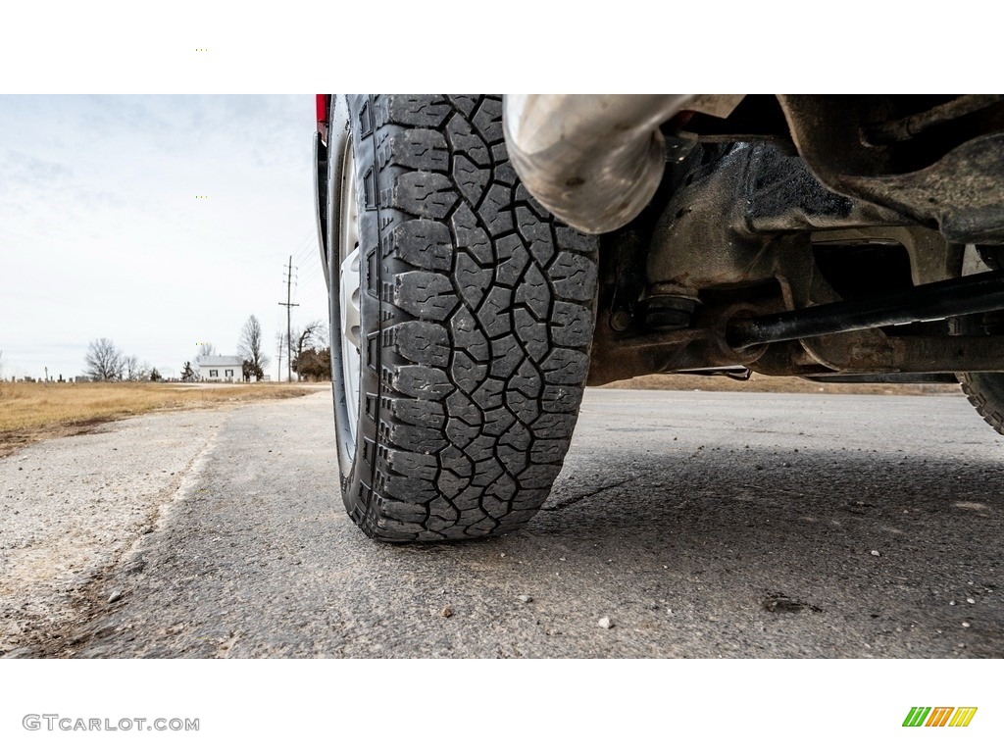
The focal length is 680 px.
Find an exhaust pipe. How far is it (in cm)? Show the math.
Location: (589, 153)
Opposite edges: (507, 147), (664, 155)
Span in the image = √((664 - 507)² + (155 - 147)²) = 157 px
Real span ≈ 9.6 cm
Depth = focal length × real span / span in the image = 680 × 9.6 / 157 = 41.6 cm
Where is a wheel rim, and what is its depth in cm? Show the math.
Location: (347, 295)
Opposite edges: (347, 151), (350, 455)
Span in the image = √((350 - 347)² + (455 - 151)²) = 304 px
Real span ≈ 43.0 cm
Depth = focal length × real span / span in the image = 680 × 43.0 / 304 = 96.2 cm
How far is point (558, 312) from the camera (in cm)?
72.0
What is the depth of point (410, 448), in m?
0.75
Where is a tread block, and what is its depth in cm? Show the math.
Location: (424, 195)
Opposite edges: (390, 191), (457, 198)
Span in the image = √((457 - 390)² + (198 - 191)²) = 67 px
Real span ≈ 6.7 cm
Depth = focal length × real span / span in the image = 680 × 6.7 / 67 = 68.0 cm
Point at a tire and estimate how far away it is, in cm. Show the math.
Location: (449, 321)
Opposite edges: (427, 97), (470, 537)
Span in the image = √((470 - 427)² + (537 - 97)²) = 442 px
Real span ≈ 46.6 cm
Depth = focal length × real span / span in the image = 680 × 46.6 / 442 = 71.7 cm
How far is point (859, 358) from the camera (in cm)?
93.1
